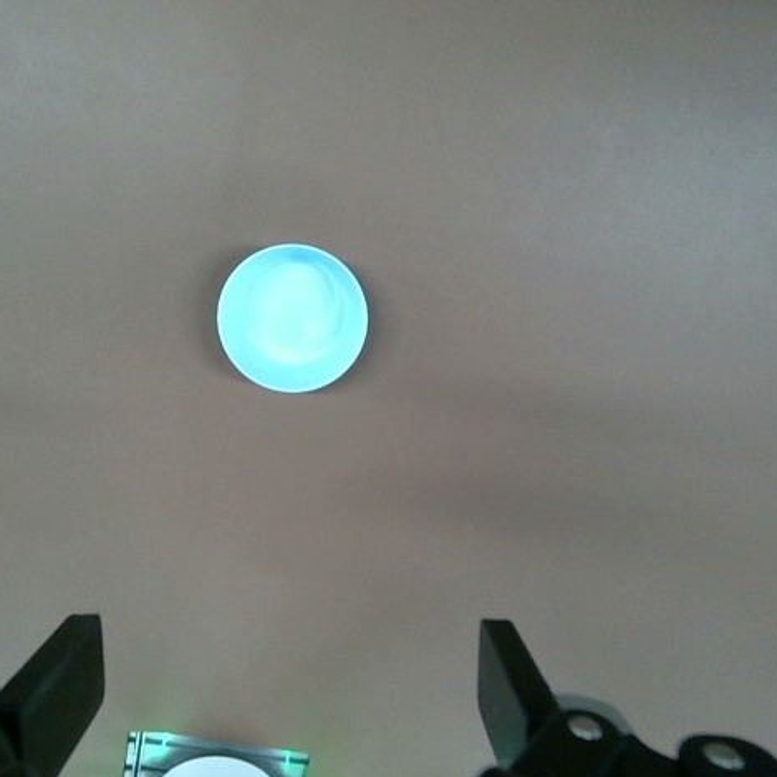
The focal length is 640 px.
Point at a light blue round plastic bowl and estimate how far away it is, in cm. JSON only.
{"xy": [292, 307], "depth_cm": 55.0}
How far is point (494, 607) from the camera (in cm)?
64.3
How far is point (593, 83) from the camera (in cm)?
50.8
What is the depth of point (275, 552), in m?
0.619
